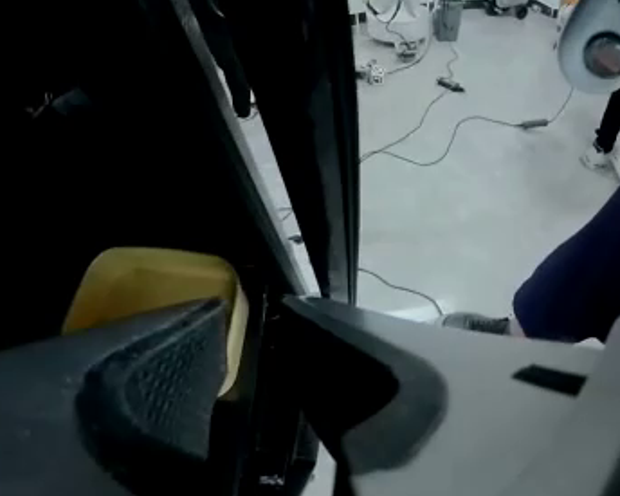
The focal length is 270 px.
Determine whether the spot at (401, 206) is positioned farther from the camera than the spot at (431, 64). (Y/N)
N.
How much is the distance from the spot at (419, 20) to the spot at (480, 179)? Reply in plain English.
The distance is about 1.07 meters.
How far into the scene is the spot at (480, 179), counting from the camera? Reply in plain English.
Its depth is about 1.03 meters.
Which sits in front relative to the camera, the spot at (496, 210) or the spot at (431, 107)? Reply in plain English.
Looks like the spot at (496, 210).
Where along the depth axis is the spot at (419, 20), counting from the camera? Reply in plain English.
Around 1.25 meters.
Work out how far the spot at (462, 92) is from the camera's viewpoint. Reply in plain English.
Around 1.23 meters.
